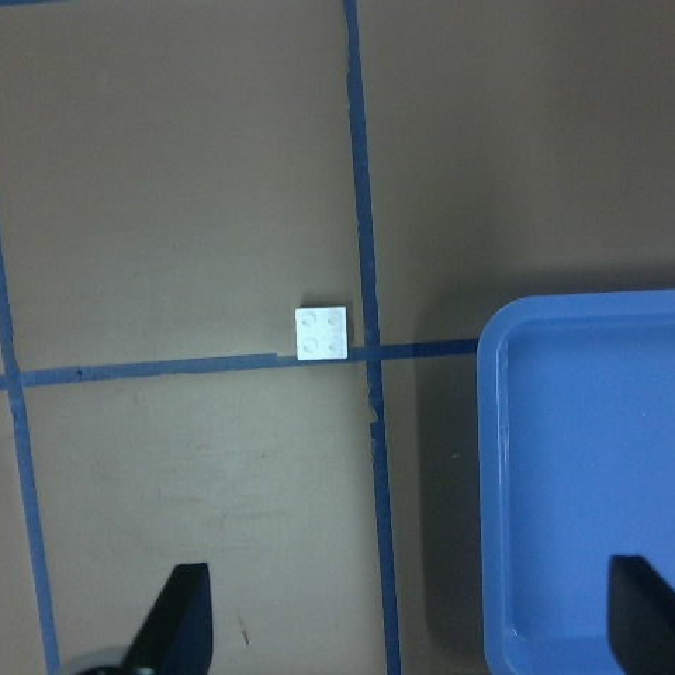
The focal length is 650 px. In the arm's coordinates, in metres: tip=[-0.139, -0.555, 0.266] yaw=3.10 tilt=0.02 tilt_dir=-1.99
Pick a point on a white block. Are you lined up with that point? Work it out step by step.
White block: at (319, 324)
Spot straight below the gripper: (373, 386)
Gap right in the picture: about -0.034 m
Gap up in the picture: about 0.044 m
Picture right, in the arm's axes = (cos(yaw), sin(yaw)) = (cos(3.10), sin(3.10)) = (-0.999, 0.042)
Picture up, in the arm's axes = (-sin(yaw), cos(yaw)) = (-0.042, -0.999)
Move = gap right * picture right + gap up * picture up = -0.034 * (-0.999, 0.042) + 0.044 * (-0.042, -0.999) = (0.032, -0.045) m
Target = tip + move = (-0.139, -0.555) + (0.032, -0.045) = (-0.107, -0.600) m
Distance to move = sqrt(0.032^2 + (-0.045)^2) = 0.055 m
Lined up (within 0.02 m)? 0.055 >= 0.02, so no
